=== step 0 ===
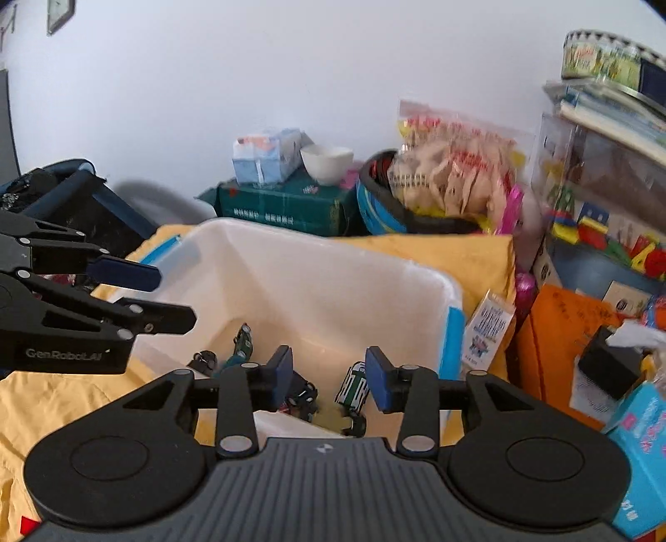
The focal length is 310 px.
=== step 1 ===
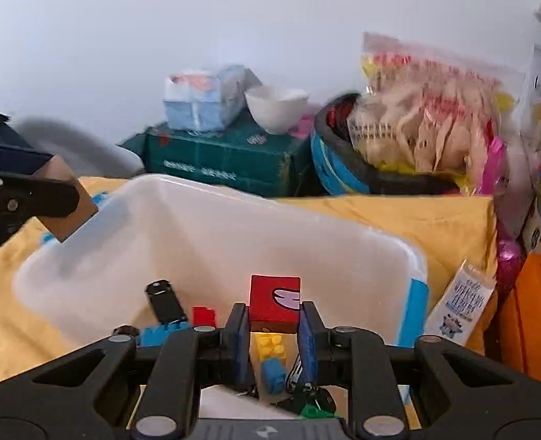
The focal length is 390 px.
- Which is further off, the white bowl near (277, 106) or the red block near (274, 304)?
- the white bowl
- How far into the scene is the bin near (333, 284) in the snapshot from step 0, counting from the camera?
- 30.9cm
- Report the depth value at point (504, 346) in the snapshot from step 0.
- 36.2cm
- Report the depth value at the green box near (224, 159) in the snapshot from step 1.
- 58.1cm
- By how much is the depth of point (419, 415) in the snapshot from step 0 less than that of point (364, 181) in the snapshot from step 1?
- 43.4cm
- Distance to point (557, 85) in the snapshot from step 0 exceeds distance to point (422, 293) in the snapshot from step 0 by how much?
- 4.7cm
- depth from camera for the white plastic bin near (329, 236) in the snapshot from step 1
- 30.9cm
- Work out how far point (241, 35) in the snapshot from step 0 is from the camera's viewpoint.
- 53.2cm
